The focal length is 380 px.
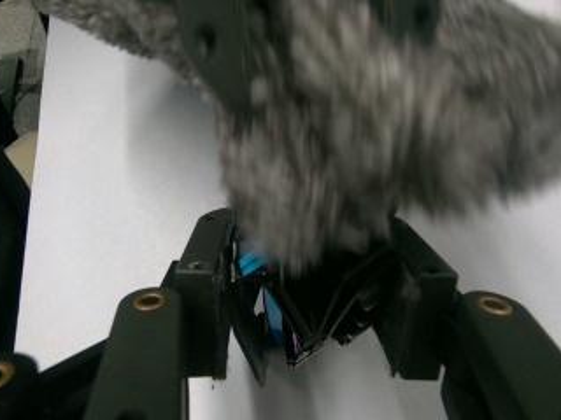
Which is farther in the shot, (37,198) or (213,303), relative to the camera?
(37,198)

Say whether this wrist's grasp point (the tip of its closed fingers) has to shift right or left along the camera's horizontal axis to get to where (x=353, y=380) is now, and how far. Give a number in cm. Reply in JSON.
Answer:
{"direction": "right", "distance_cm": 1.9}

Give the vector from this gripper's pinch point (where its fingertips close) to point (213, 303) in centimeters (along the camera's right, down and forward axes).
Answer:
(-1.5, 1.0, -4.7)

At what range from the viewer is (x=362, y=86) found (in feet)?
0.205

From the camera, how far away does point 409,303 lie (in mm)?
68

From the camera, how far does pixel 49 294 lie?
132mm

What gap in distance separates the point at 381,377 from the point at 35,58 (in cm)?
148.2

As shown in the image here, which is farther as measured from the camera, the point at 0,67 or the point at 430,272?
the point at 0,67

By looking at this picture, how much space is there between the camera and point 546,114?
68 millimetres

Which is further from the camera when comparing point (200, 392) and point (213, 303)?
point (200, 392)

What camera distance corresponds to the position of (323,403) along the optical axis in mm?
114

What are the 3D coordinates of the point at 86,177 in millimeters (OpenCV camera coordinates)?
(-82, -14, 157)

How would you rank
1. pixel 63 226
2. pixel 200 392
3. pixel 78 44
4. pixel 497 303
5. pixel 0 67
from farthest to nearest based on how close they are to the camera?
pixel 0 67 → pixel 78 44 → pixel 63 226 → pixel 200 392 → pixel 497 303

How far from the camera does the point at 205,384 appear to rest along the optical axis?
0.117 m

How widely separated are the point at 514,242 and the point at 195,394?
0.393 feet

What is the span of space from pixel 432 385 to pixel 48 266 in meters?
0.137

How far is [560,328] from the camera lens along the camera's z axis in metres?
0.123

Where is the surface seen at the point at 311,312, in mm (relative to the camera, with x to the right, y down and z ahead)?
(6, 20, 76)

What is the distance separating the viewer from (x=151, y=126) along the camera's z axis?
171mm

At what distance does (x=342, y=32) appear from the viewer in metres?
0.061

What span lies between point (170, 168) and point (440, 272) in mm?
121

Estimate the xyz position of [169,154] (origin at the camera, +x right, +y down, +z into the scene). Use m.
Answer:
(-0.048, -0.024, 0.162)

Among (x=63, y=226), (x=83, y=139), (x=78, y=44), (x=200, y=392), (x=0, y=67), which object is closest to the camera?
(x=200, y=392)

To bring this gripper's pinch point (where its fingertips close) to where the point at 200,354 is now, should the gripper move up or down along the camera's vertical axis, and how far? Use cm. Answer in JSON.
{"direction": "down", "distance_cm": 2.0}

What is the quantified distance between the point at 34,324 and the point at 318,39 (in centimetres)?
13.1

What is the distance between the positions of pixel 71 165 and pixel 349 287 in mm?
141

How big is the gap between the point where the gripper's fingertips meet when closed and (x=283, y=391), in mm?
49
